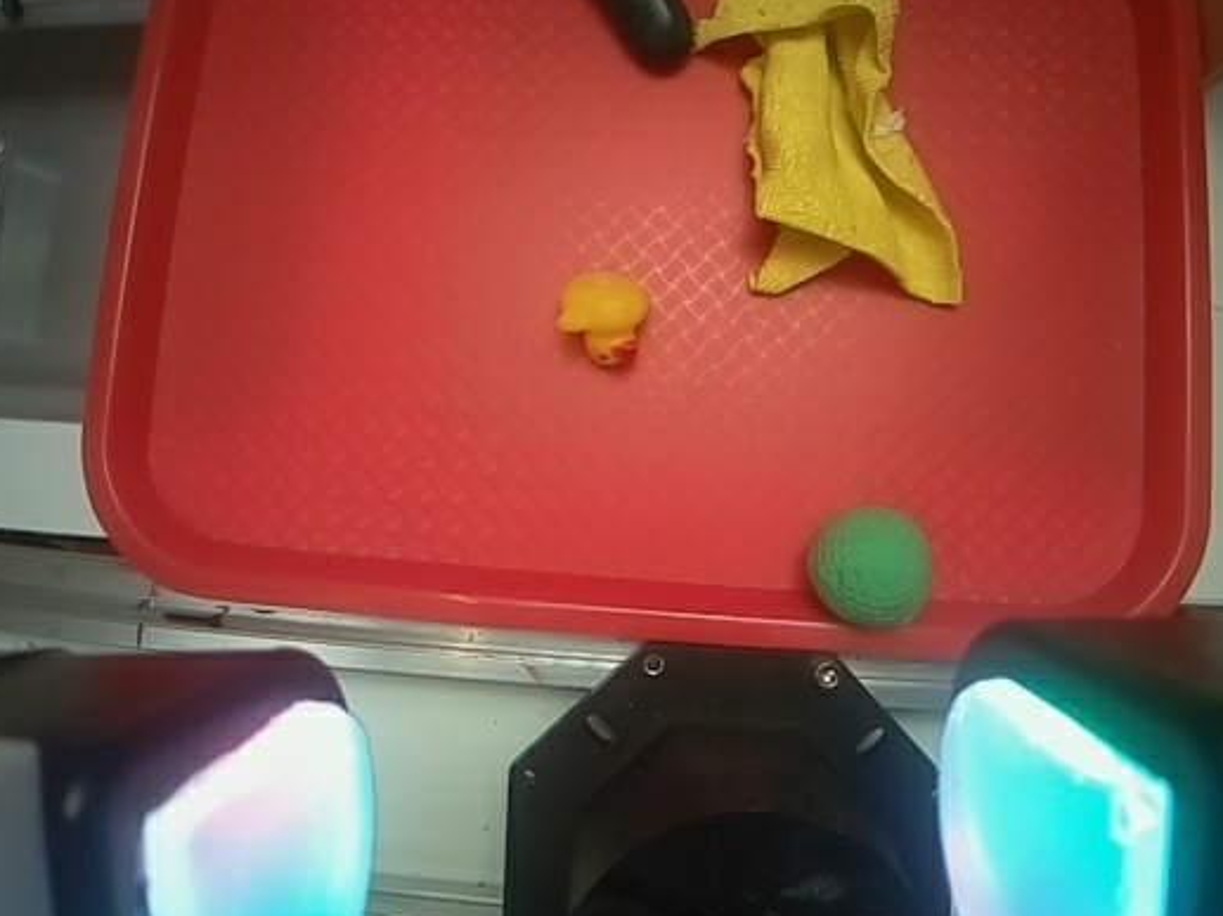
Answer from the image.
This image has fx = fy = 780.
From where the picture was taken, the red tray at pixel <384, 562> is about 28.9 centimeters away.
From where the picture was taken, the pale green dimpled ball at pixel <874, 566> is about 25.8 centimeters away.
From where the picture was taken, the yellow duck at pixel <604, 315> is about 28.1 centimeters away.
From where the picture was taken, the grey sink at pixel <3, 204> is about 31.2 centimeters away.
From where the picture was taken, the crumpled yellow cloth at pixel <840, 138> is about 28.8 centimeters away.
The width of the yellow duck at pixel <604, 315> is 2.9 centimeters.
